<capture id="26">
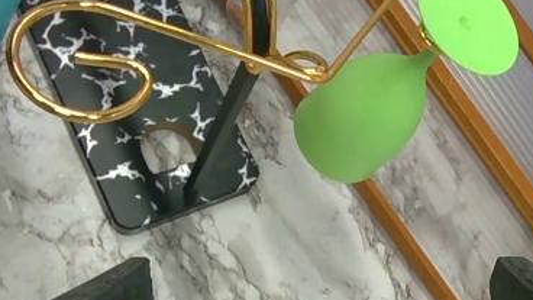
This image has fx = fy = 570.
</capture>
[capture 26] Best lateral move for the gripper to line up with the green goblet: right.
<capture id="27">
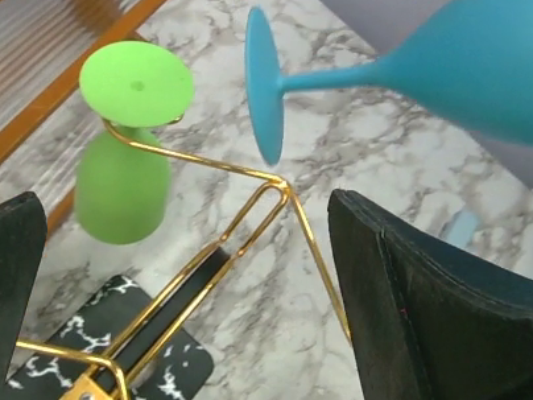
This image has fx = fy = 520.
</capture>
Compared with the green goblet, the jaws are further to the right in the image.
